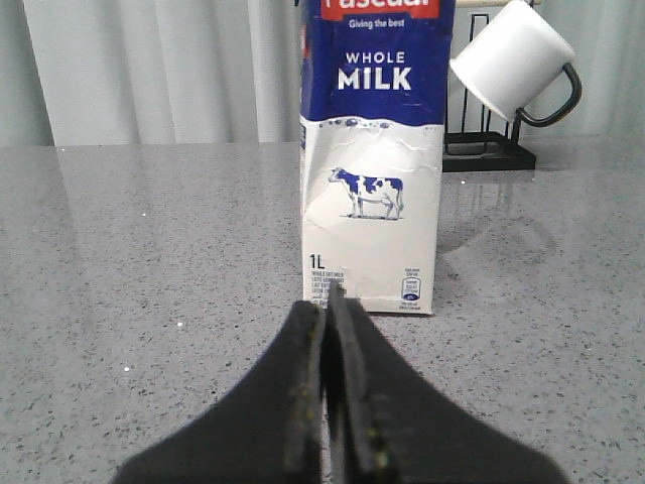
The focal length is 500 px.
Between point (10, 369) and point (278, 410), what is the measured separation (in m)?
0.248

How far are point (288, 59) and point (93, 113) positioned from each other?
0.922 ft

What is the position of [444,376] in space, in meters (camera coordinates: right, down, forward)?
(0.059, 0.075, 0.244)

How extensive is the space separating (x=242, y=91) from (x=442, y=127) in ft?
1.640

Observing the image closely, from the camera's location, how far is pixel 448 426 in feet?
0.206

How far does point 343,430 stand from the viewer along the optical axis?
3.52 inches

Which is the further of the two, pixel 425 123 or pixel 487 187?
pixel 487 187

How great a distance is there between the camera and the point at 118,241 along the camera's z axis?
40.2cm

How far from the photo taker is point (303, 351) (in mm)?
87

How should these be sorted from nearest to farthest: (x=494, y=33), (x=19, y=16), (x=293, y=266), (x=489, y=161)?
(x=293, y=266), (x=494, y=33), (x=489, y=161), (x=19, y=16)

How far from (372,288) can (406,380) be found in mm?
205

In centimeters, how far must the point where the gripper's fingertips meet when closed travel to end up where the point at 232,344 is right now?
16.5

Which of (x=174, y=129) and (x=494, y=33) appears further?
(x=174, y=129)

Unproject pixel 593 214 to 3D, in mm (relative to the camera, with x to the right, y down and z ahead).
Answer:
(232, -7, 432)

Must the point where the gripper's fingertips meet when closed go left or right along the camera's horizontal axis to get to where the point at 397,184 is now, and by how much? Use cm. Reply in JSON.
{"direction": "right", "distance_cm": 3.9}

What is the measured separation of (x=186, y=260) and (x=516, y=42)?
363 mm

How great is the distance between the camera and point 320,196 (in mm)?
265

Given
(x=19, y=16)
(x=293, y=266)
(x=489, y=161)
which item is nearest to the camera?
(x=293, y=266)

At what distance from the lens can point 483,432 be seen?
6.1 centimetres

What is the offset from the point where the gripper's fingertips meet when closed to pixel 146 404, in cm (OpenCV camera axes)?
(-8.1, 5.1, 11.4)

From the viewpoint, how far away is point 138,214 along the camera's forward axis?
45.9cm

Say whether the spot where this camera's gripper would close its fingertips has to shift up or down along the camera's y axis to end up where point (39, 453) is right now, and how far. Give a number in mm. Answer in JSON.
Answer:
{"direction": "down", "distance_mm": 62}

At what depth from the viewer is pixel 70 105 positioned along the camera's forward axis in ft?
2.260

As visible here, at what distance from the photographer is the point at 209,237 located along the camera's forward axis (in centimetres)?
40.7

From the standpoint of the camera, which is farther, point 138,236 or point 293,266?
point 138,236

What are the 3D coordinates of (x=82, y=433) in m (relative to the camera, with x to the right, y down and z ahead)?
(-0.103, 0.091, 0.215)
